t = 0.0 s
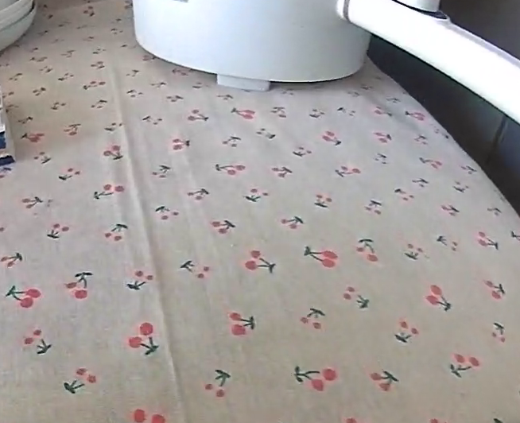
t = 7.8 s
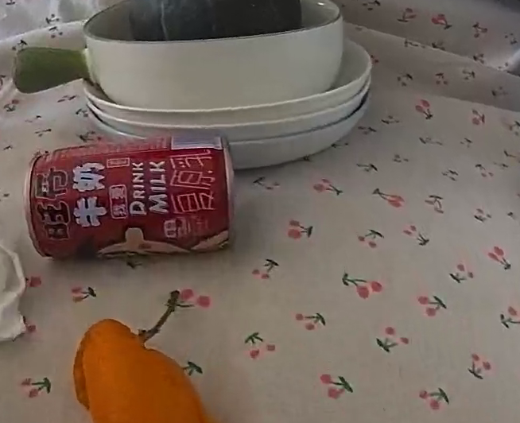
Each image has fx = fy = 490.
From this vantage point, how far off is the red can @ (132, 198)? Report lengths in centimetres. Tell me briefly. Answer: About 19.0 centimetres.
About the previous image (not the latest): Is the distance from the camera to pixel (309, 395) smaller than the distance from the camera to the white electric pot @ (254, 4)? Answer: yes
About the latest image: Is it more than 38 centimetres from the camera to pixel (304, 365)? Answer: no
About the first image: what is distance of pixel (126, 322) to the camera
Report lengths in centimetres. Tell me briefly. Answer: About 20.9 centimetres from the camera.
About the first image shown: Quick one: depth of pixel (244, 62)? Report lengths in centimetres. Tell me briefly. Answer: About 37.8 centimetres.
